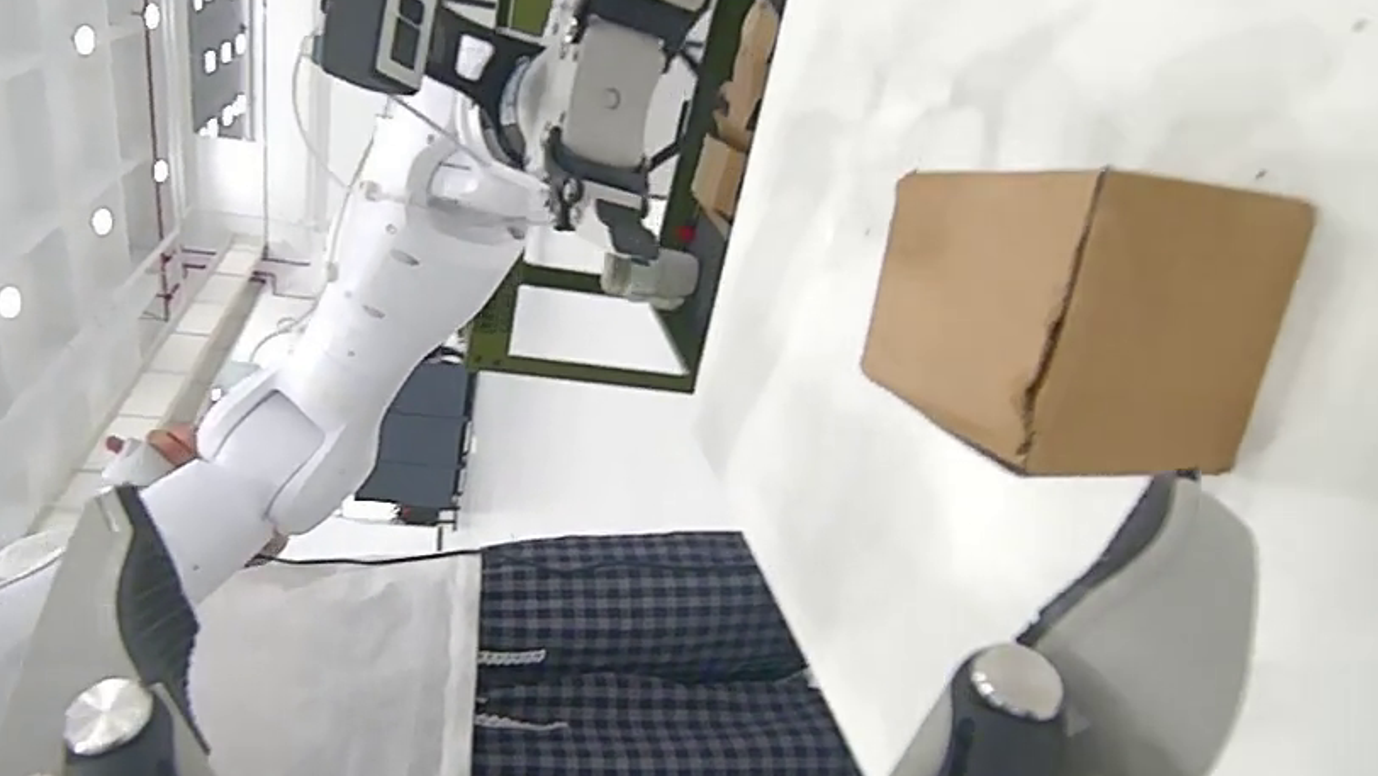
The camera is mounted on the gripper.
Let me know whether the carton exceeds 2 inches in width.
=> yes
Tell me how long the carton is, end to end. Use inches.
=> about 4.9 inches
